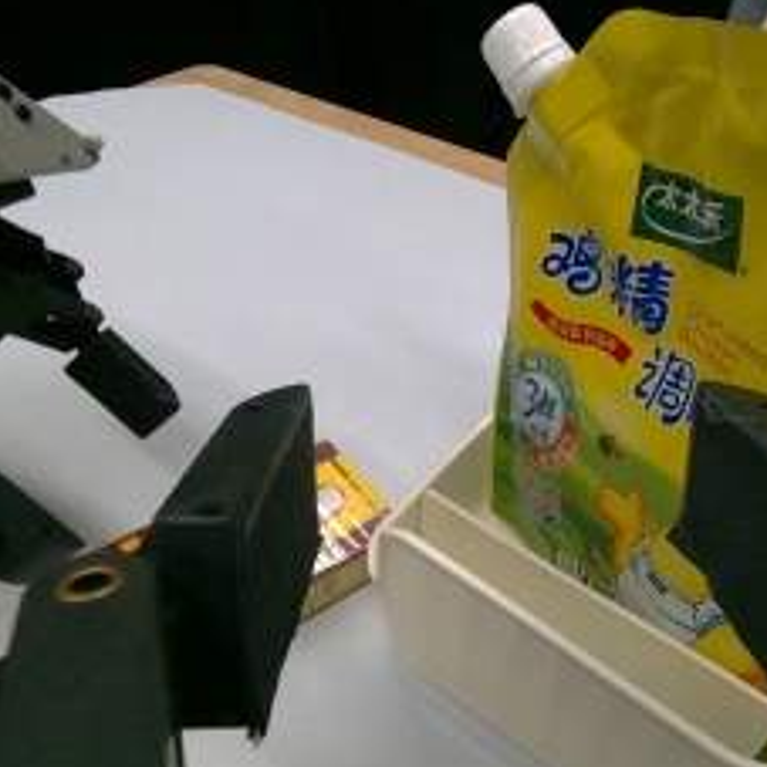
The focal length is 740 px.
Which half of the picture (right or left) would you mask so that the cap at pixel (525, 52) stays visible?
A: left
B: right
Answer:
A
Scanning this image left to right, as in English, would you reach the cap at pixel (525, 52) before or after the centre?
A: after
B: before
Answer:
A
